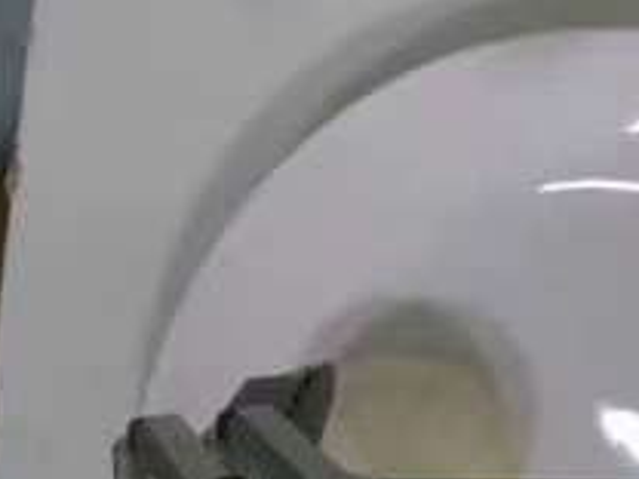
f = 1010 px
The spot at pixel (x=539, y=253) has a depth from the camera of 35 centimetres.
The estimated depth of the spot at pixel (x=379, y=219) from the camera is 34 centimetres.
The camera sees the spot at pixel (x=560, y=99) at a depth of 33 centimetres.
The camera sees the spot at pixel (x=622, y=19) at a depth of 35 centimetres.
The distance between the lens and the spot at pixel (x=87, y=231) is 37 centimetres.
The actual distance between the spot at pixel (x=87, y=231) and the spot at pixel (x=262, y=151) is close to 7 centimetres.
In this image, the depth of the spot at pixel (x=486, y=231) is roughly 34 centimetres.
